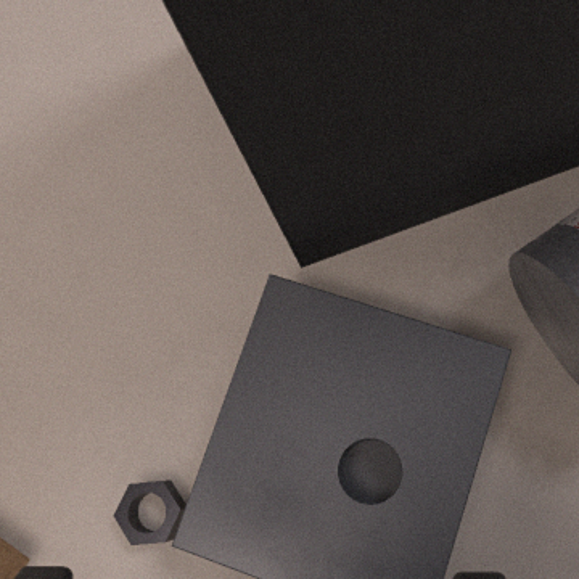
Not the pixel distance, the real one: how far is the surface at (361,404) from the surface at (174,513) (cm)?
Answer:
7 cm
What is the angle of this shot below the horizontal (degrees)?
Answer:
75 degrees
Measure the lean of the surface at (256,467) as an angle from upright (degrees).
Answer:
90 degrees
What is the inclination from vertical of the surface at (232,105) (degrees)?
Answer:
0 degrees
